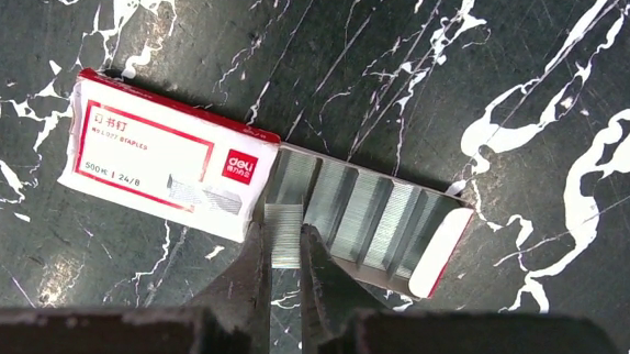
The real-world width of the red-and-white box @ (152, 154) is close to 0.039m.
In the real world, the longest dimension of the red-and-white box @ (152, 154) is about 0.066m.
